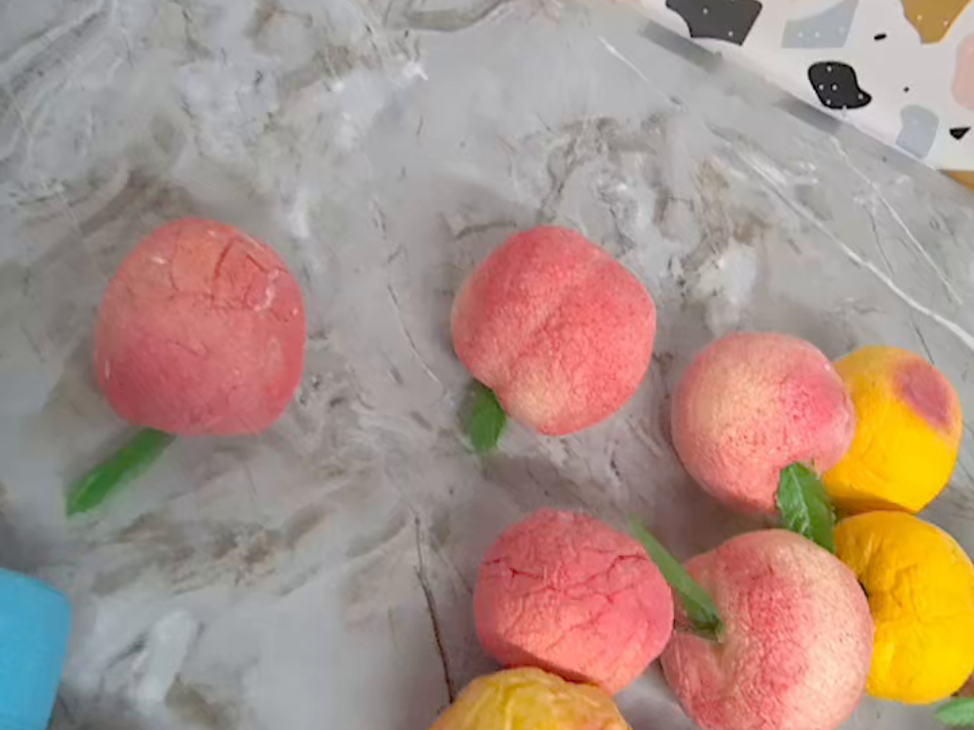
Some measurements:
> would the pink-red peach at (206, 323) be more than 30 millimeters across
yes
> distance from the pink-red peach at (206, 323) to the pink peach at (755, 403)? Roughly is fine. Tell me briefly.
202 millimeters or so.
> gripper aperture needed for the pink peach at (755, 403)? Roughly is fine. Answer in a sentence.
It's about 67 millimeters across.
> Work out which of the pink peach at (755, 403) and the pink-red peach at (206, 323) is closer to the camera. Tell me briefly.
Closer: the pink-red peach
